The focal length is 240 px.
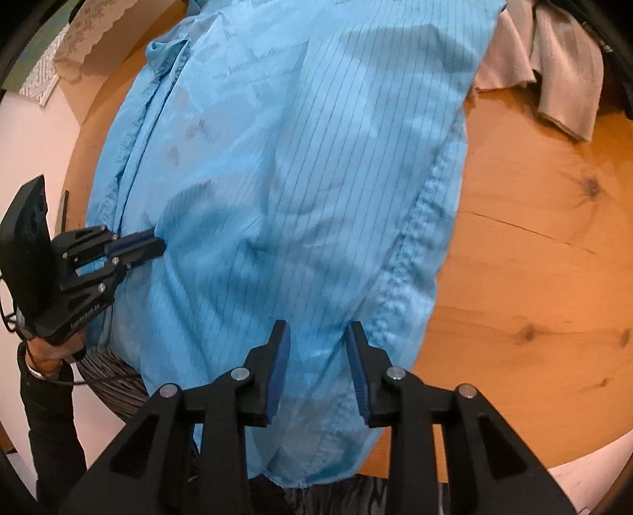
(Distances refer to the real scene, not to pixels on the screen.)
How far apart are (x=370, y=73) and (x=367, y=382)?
142 mm

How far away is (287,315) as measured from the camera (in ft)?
0.39

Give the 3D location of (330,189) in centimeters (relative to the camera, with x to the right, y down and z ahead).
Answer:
(0.6, -3.3, 10.6)

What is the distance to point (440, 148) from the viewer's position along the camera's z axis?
9.8cm

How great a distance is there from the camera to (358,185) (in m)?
0.10

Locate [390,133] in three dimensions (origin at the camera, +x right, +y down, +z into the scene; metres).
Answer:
(0.035, -0.061, 0.100)

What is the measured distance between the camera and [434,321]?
0.394 ft

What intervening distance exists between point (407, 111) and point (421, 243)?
0.217ft

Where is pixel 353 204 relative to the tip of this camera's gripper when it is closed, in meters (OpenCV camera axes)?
(0.015, -0.063, -0.023)

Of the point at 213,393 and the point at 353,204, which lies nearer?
the point at 213,393

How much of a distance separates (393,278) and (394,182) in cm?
4.4

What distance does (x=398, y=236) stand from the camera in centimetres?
10.8

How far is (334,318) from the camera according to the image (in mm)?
114

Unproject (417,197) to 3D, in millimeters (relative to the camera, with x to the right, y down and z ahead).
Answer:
(47, -31, 105)

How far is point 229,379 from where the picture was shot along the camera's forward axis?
69 millimetres

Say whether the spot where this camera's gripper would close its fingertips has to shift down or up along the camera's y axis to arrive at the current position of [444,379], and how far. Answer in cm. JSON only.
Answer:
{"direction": "down", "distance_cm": 3.1}

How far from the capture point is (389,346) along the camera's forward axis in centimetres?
10.8

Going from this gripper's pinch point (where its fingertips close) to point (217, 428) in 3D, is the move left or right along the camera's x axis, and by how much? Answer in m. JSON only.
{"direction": "left", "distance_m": 0.028}

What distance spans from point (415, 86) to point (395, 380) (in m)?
0.13

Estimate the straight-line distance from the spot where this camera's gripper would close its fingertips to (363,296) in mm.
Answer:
35

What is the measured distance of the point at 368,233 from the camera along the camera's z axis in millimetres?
108

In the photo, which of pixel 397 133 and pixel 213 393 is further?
pixel 397 133

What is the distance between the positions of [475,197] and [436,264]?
5.5 cm

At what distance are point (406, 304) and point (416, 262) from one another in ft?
0.07

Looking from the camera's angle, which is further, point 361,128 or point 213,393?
point 361,128
